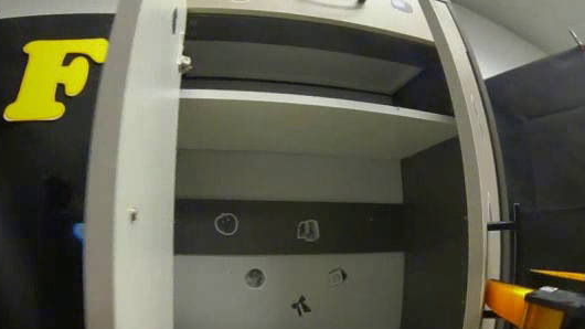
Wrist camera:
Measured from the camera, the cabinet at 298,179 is 72.3 centimeters away.
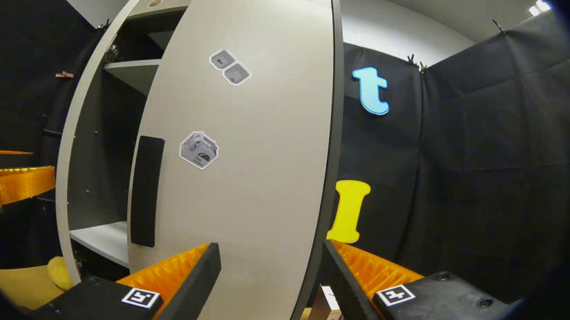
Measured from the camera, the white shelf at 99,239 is 31.9 centimeters away.
